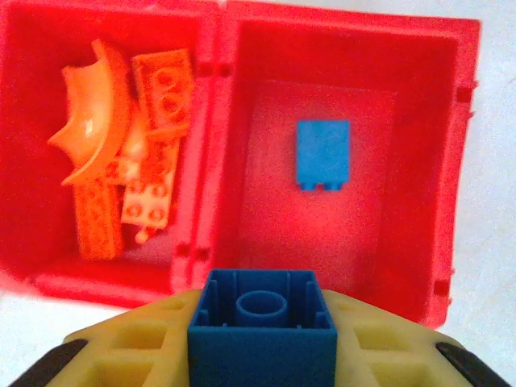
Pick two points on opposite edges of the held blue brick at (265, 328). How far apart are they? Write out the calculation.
Actual span: about 3.0 cm
Edges: (189, 328), (335, 328)
Apparent span = 335 - 189 = 146 px
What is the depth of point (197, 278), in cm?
15.2
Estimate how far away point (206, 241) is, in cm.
15.1
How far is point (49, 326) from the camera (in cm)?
24.2
